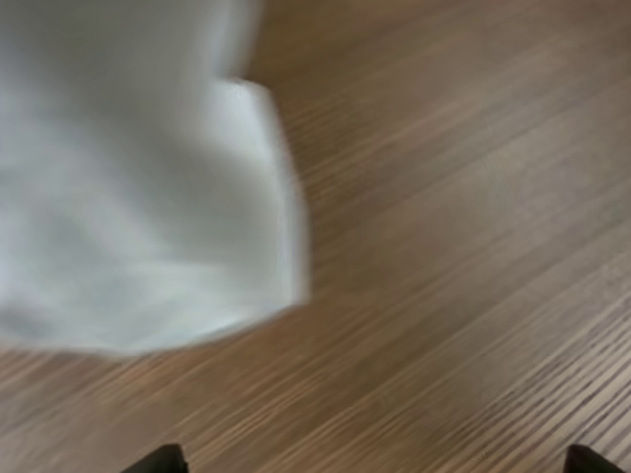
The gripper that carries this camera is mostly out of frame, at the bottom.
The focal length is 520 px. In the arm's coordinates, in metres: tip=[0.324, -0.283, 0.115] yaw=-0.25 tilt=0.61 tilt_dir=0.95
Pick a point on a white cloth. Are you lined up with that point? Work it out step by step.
White cloth: pixel (84, 215)
Where the gripper would land if it went straight down: (301, 399)
Offset right in the picture ~ -0.085 m
Offset up in the picture ~ 0.071 m
Picture right, in the arm's axes = (cos(yaw), sin(yaw)) = (cos(-0.25), sin(-0.25)) = (0.969, -0.247)
Picture up, in the arm's axes = (-sin(yaw), cos(yaw)) = (0.247, 0.969)
Move = offset right * picture right + offset up * picture up = -0.085 * (0.969, -0.247) + 0.071 * (0.247, 0.969) = (-0.065, 0.090) m
Target = tip + move = (0.324, -0.283) + (-0.065, 0.090) = (0.259, -0.193) m
Distance to move = sqrt((-0.065)**2 + 0.090**2) = 0.111 m
Lined up (within 0.02 m)? 0.111 >= 0.02, so no
